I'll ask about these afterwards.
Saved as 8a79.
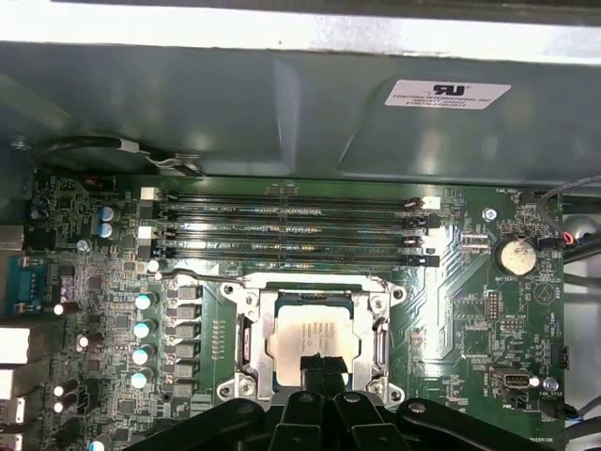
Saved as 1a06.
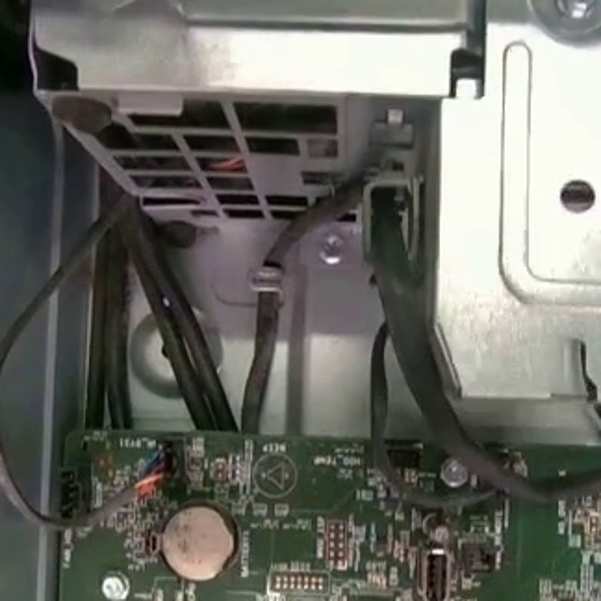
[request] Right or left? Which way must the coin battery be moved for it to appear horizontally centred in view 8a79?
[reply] left
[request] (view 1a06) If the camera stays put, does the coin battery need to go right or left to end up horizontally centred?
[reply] right
